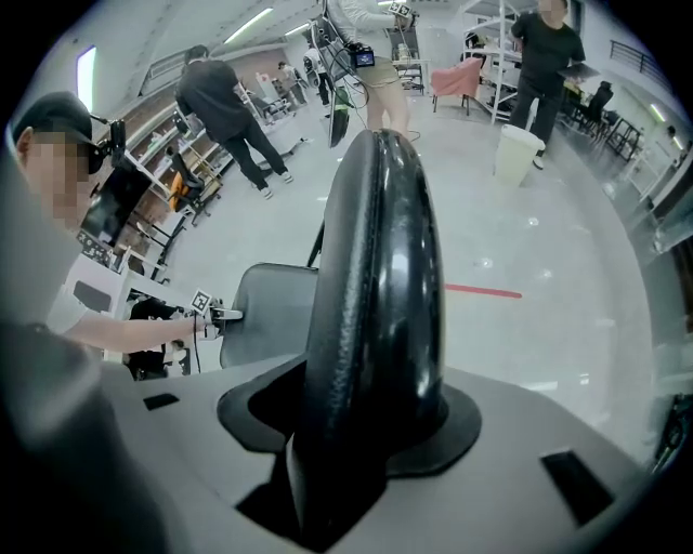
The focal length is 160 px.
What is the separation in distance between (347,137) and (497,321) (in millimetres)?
2299

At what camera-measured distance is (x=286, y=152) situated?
5.950ft

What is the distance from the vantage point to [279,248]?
1170mm

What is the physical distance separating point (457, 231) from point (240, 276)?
156.6 cm

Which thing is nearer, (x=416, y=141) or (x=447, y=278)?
(x=447, y=278)

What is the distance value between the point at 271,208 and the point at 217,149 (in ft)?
10.740

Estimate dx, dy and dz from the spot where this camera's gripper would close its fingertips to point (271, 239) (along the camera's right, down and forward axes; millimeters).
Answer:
(-627, -344, 1134)

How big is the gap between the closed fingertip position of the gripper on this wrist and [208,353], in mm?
1524

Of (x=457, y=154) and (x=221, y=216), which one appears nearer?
(x=457, y=154)

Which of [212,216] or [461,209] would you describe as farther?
[212,216]

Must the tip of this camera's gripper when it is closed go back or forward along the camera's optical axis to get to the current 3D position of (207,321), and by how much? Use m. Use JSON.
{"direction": "forward", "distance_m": 0.281}

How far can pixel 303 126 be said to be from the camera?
2.389 meters

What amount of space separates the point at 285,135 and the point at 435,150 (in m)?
1.827

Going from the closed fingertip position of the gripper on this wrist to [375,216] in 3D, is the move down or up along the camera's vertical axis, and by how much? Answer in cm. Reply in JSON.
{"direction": "up", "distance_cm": 8.0}

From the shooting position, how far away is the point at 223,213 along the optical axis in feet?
5.775

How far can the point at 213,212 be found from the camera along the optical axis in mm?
1918

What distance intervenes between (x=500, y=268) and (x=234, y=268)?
1.880 meters

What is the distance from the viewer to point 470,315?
677 millimetres

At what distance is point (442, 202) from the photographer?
0.958 meters

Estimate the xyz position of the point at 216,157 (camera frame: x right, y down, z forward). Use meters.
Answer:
(-2.962, -2.623, 2.565)

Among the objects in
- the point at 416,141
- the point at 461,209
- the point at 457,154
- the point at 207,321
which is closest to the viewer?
the point at 207,321

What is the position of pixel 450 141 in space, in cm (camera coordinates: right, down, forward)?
(101.4, -135.0, 121.9)

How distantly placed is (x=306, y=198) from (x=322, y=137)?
1.344 metres

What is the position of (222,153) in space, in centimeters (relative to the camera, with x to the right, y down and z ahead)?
(-292.8, -282.5, 269.0)

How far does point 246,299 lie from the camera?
482 millimetres

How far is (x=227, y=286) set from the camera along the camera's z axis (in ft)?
3.898

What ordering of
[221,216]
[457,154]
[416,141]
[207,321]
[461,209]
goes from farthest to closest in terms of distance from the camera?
[221,216], [416,141], [457,154], [461,209], [207,321]
